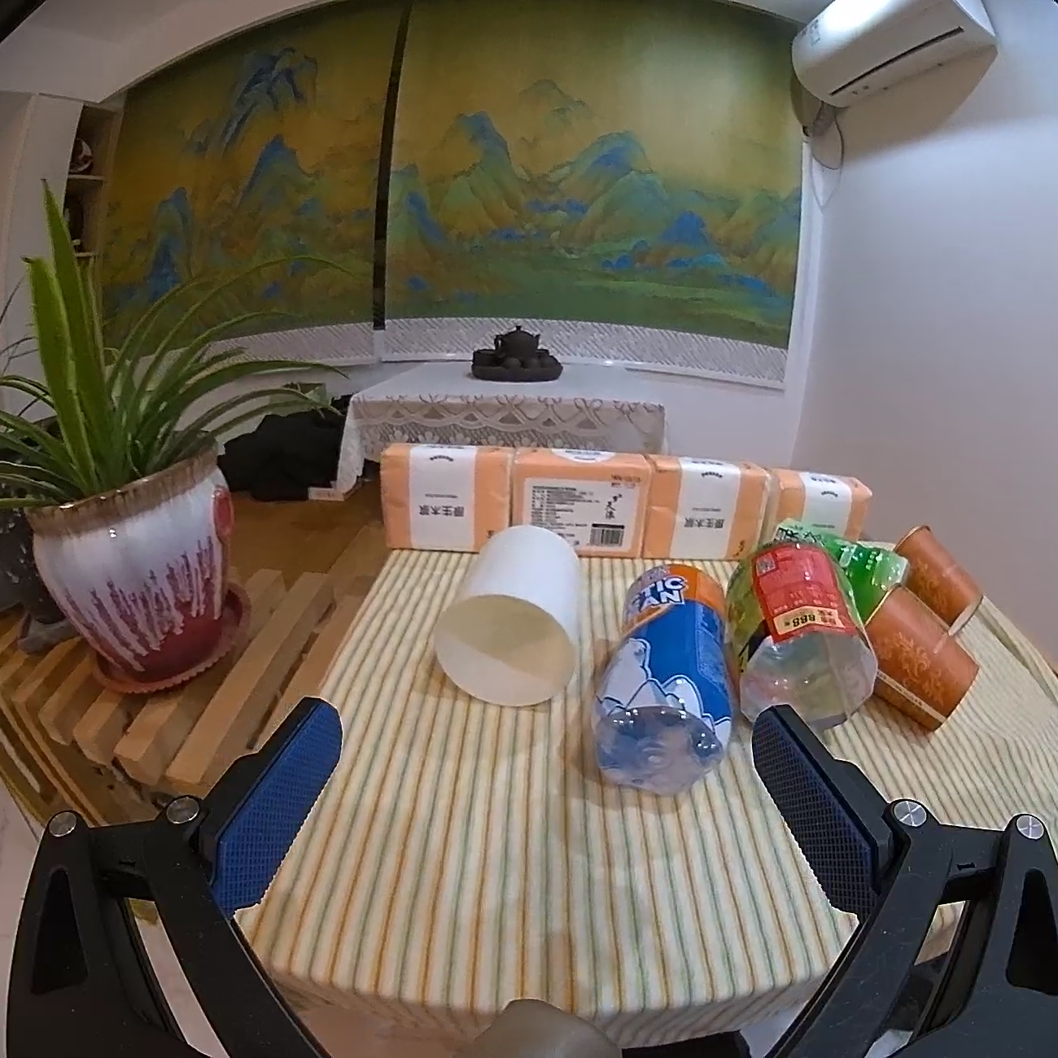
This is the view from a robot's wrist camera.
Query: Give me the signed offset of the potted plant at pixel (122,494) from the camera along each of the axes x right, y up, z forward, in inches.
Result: (-9.3, 1.3, 8.0)
